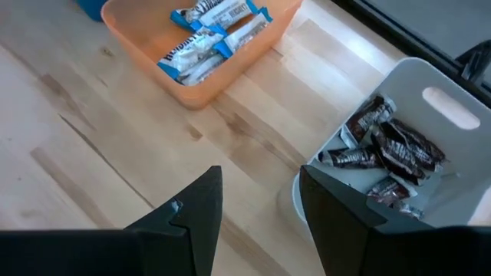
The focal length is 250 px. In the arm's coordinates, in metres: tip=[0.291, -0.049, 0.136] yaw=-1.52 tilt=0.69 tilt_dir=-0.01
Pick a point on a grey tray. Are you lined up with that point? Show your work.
Grey tray: at (460, 191)
Going straight down, the gripper lands at: (247, 203)
Error right in the image ≈ 0.210 m
Error up in the image ≈ 0.011 m
Image right, in the arm's axes = (cos(yaw), sin(yaw)) = (cos(-1.52), sin(-1.52)) = (0.051, -0.999)
Image up, in the arm's axes = (-sin(yaw), cos(yaw)) = (0.999, 0.051)
Move = error right × image right + error up × image up = 0.210 × (0.051, -0.999) + 0.011 × (0.999, 0.051) = (0.022, -0.209) m
Goal = tip + move = (0.291, -0.049) + (0.022, -0.209) = (0.313, -0.258) m
Distance to move = √(0.022² + (-0.209)²) = 0.210 m
Lined up (within 0.02 m)? 0.210 ≥ 0.02, so no
